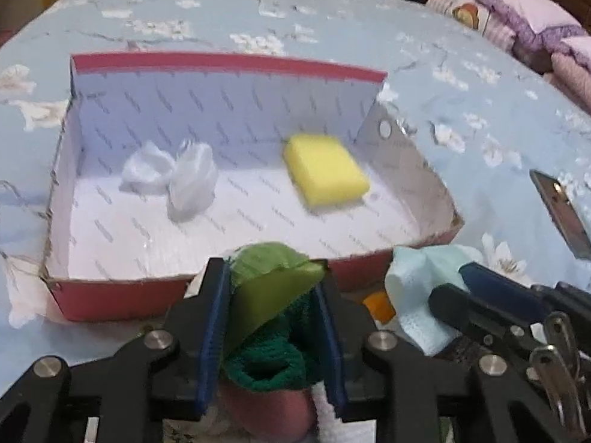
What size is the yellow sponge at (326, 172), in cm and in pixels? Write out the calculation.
True span ~ 7.4 cm
Opposite edges: (308, 133), (343, 207)
Span in the image = sqrt((343 - 308)**2 + (207 - 133)**2) = 82 px
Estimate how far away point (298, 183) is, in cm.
30.2
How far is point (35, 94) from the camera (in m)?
0.339
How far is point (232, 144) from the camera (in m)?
0.340
